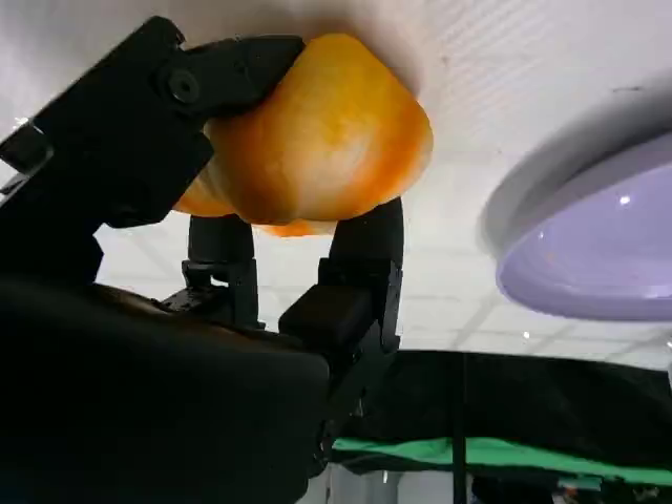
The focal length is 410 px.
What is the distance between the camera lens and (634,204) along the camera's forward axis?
193 mm

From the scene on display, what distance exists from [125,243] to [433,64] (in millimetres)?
246

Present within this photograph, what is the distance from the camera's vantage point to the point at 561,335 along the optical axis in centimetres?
39.6

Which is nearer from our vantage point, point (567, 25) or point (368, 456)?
point (567, 25)

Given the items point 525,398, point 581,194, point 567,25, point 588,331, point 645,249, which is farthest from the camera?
point 525,398

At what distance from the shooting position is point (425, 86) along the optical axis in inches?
5.75

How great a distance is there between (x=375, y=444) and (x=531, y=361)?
34.8 centimetres

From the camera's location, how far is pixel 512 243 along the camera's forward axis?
0.605 feet

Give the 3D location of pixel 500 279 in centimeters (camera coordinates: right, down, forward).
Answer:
(8.7, 1.3, 21.7)

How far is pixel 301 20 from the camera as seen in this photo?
0.13 meters

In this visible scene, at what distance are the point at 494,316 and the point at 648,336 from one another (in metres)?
0.15

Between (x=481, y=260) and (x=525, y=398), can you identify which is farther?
(x=525, y=398)

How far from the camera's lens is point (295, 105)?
0.09m

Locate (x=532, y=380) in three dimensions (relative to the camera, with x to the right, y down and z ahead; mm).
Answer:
(381, 243, 794)

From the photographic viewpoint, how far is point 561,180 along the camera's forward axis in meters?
0.18

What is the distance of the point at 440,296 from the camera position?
0.33m

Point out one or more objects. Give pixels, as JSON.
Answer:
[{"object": "bread", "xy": [314, 147]}]

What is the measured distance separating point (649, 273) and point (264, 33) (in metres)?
0.26
